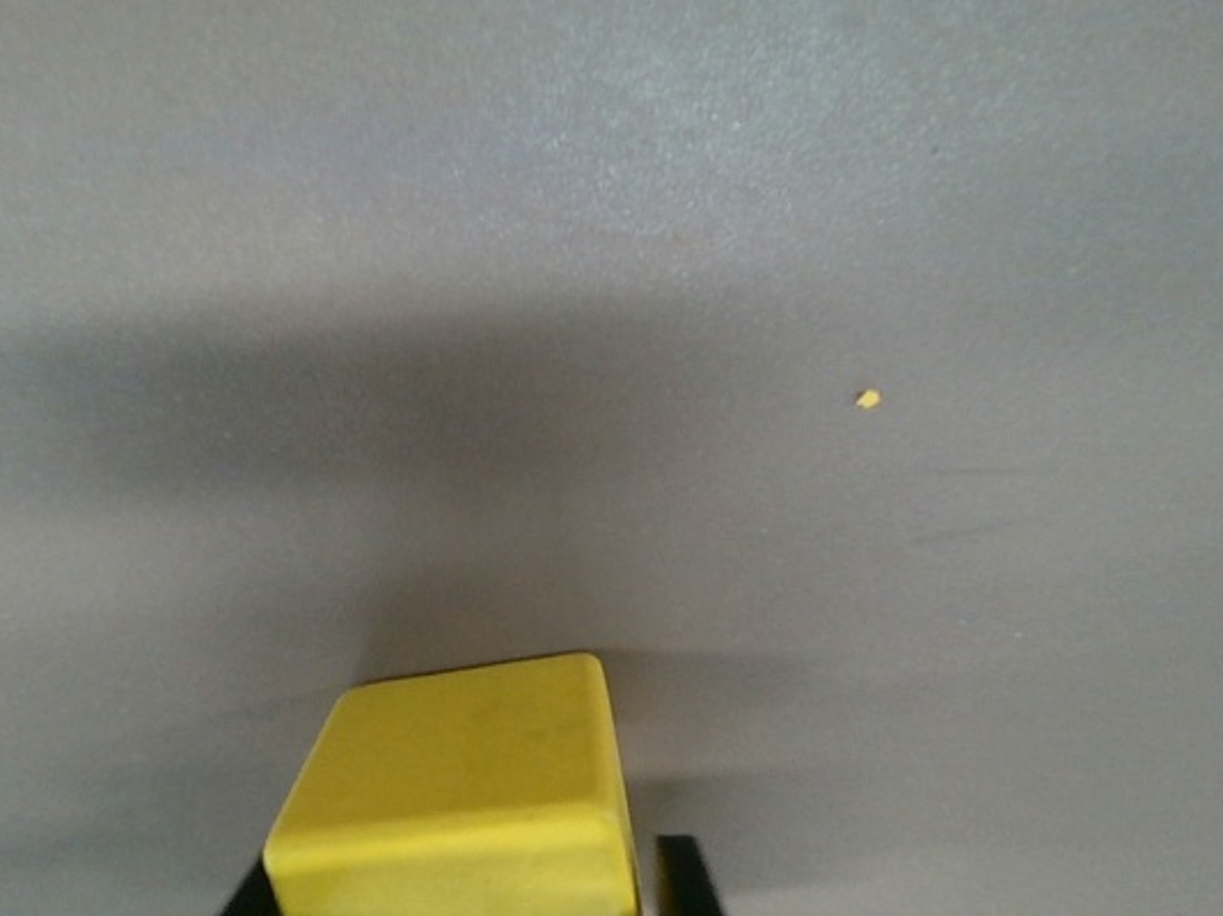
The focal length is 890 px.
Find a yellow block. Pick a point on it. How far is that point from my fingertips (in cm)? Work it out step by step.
Where the fingertips would meet: at (483, 875), depth ≈ 16.4 cm
Yellow block: at (447, 857), depth ≈ 11.7 cm
Forward = object depth − fingertip depth = 11.7 − 16.4 = -4.7 cm
Right of the fingertips ≈ -0.2 cm
Down from the fingertips ≈ -1.9 cm
Straight-line distance = √(forward² + right² + down²) = √((-4.7)² + (-0.2)² + (-1.9)²) = 5.1 cm
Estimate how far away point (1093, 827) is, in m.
0.169
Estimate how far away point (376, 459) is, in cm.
15.1
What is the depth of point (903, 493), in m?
0.150
